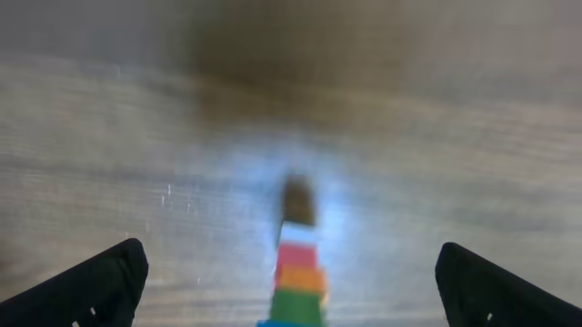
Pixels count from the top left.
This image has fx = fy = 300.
The estimated depth of the spot at (320, 256) from the camera is 0.231 meters.
Comparing how far the spot at (302, 265) and the spot at (415, 157) are from the camera, the farther is the spot at (415, 157).
The camera sees the spot at (69, 259) at a depth of 0.242 meters.
The distance separating the spot at (302, 265) and the spot at (279, 280) is roughly 0.019 meters.
The segment joining the spot at (69, 259) and the spot at (156, 72) has a length of 0.171 meters.
The 3D distance between the spot at (320, 256) and the spot at (415, 157) comes to 0.102 meters.
Relative to the camera, the spot at (156, 72) sits at a depth of 0.206 meters.
